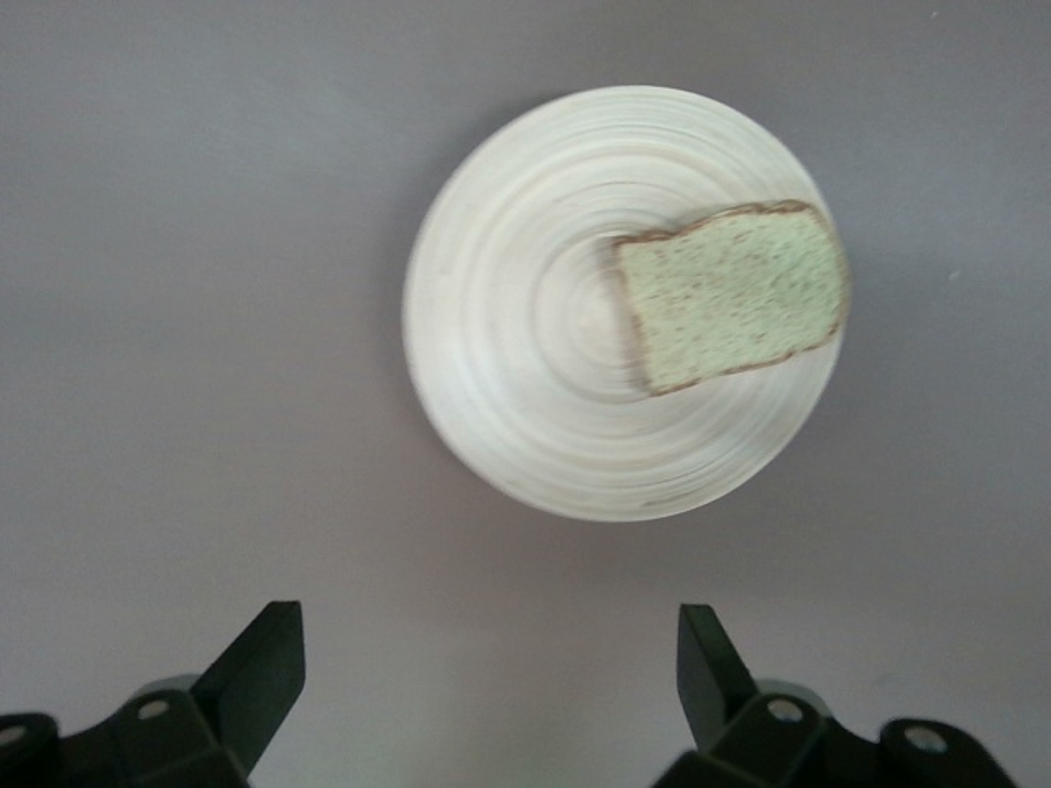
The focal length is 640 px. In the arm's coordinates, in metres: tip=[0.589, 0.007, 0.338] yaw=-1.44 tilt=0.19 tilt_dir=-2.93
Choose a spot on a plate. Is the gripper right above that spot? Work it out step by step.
Plate: at (519, 348)
Going straight down, the gripper lands at: (509, 368)
Error right in the picture ≈ 0.008 m
Error up in the picture ≈ 0.014 m
Picture right, in the arm's axes = (cos(yaw), sin(yaw)) = (cos(-1.44), sin(-1.44)) = (0.130, -0.991)
Picture up, in the arm's axes = (-sin(yaw), cos(yaw)) = (0.991, 0.130)
Move = error right * picture right + error up * picture up = 0.008 * (0.130, -0.991) + 0.014 * (0.991, 0.130) = (0.015, -0.006) m
Goal = tip + move = (0.589, 0.007) + (0.015, -0.006) = (0.604, 0.001) m
Length of the move = sqrt(0.015^2 + (-0.006)^2) = 0.016 m
Lined up (within 0.02 m)? 0.016 < 0.02, so yes
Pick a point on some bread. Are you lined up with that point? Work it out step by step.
Bread: at (739, 291)
Going straight down, the gripper lands at: (509, 368)
Error right in the picture ≈ 0.158 m
Error up in the picture ≈ 0.057 m
Picture right, in the arm's axes = (cos(yaw), sin(yaw)) = (cos(-1.44), sin(-1.44)) = (0.130, -0.991)
Picture up, in the arm's axes = (-sin(yaw), cos(yaw)) = (0.991, 0.130)
Move = error right * picture right + error up * picture up = 0.158 * (0.130, -0.991) + 0.057 * (0.991, 0.130) = (0.077, -0.149) m
Goal = tip + move = (0.589, 0.007) + (0.077, -0.149) = (0.666, -0.142) m
Length of the move = sqrt(0.077^2 + (-0.149)^2) = 0.168 m
Lined up (within 0.02 m)? 0.168 >= 0.02, so no
